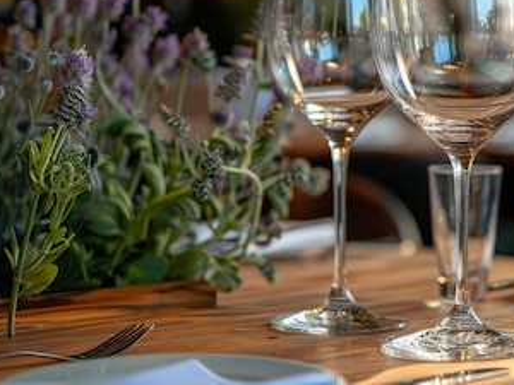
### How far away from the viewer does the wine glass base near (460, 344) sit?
1.2 m

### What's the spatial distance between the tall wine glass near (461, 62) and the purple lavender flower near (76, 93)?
0.2 m

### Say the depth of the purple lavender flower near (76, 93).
1.2 m

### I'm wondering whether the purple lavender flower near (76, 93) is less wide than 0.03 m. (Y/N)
Y

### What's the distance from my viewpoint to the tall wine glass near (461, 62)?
1.2 m

